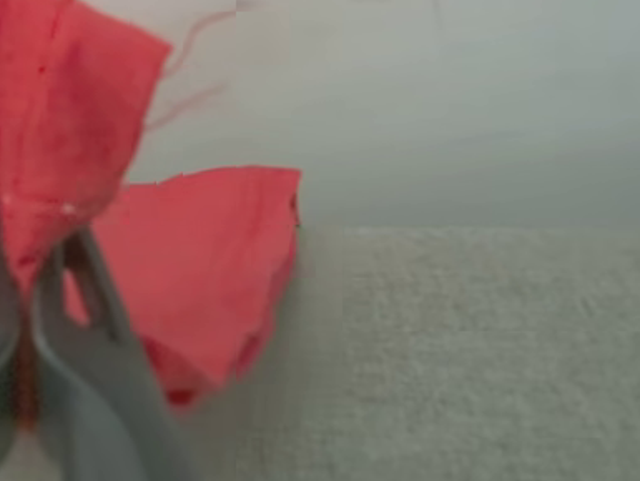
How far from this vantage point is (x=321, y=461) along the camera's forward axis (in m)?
0.185

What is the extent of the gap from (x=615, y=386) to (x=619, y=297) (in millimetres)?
31

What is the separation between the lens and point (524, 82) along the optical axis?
0.403 meters

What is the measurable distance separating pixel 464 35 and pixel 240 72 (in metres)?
0.094

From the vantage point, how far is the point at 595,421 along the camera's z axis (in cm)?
20.2

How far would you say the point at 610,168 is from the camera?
441mm

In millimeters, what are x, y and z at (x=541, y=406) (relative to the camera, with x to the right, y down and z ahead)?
(44, 35, 203)

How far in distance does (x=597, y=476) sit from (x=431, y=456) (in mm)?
31

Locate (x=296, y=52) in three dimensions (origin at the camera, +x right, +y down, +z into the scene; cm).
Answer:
(-0.9, -8.3, 37.6)

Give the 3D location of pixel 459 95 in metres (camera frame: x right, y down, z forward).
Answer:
(0.059, -0.065, 0.402)

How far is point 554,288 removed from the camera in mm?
233

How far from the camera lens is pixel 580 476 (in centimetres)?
19.1

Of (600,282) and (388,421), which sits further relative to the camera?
(600,282)

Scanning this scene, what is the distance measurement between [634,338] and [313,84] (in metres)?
0.203

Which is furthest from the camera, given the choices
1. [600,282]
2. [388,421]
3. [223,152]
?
[223,152]

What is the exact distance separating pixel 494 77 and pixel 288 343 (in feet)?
0.743

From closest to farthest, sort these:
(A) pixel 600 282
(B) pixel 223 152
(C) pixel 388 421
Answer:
(C) pixel 388 421 → (A) pixel 600 282 → (B) pixel 223 152

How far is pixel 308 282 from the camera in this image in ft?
0.750

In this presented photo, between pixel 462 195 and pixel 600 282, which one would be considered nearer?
pixel 600 282

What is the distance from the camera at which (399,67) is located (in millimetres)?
388

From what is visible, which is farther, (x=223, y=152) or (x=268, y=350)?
(x=223, y=152)

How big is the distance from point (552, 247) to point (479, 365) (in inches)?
1.99

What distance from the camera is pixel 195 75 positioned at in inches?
14.76
